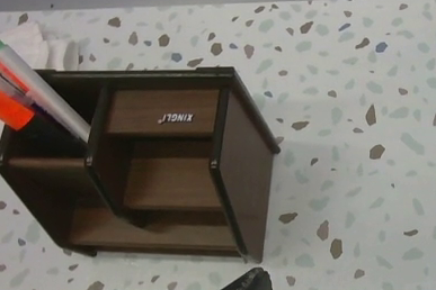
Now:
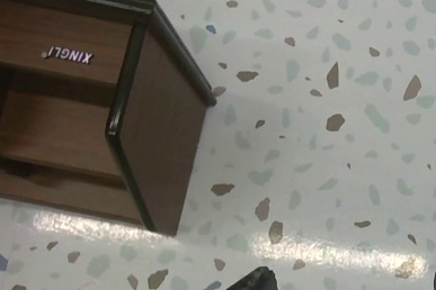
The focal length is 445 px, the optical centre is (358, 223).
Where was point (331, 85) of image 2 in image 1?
[370, 123]
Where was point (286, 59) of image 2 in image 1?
[331, 107]
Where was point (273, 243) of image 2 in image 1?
[335, 258]
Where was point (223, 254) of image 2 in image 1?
[293, 271]
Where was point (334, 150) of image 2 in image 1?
[378, 174]
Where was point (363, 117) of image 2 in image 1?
[400, 144]
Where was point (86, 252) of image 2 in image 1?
[183, 282]
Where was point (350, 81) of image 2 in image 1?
[386, 117]
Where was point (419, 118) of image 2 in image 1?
out of view
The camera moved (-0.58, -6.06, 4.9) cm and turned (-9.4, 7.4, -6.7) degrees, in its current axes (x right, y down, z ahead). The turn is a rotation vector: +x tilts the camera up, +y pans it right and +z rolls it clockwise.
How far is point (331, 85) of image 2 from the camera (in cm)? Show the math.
In image 1: (370, 123)
Lens distortion: small
With the camera's turn undone = (370, 123) rotated by (9.4, -7.4, 6.7) degrees = (328, 41)
Shift in y = 41 - 85 = -44 px
Pixels from centre = 41 - 223 = -182 px
Depth = (focal length · move down - pixels from centre · move ahead) / shift = (445 · (-6.06) - (-182) · 4.9) / (-44) = (-2696.7 - (-891.8)) / (-44) = -1804.9 / (-44) = 41.0 cm
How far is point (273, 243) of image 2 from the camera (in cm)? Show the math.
In image 1: (335, 258)
Lens distortion: small
With the camera's turn undone = (335, 258) rotated by (9.4, -7.4, 6.7) degrees = (277, 178)
Shift in y = 178 - 243 = -65 px
Pixels from centre = 178 - 223 = -45 px
Depth = (focal length · move down - pixels from centre · move ahead) / shift = (445 · (-6.06) - (-45) · 4.9) / (-65) = (-2696.7 - (-220.5)) / (-65) = -2476.2 / (-65) = 38.1 cm
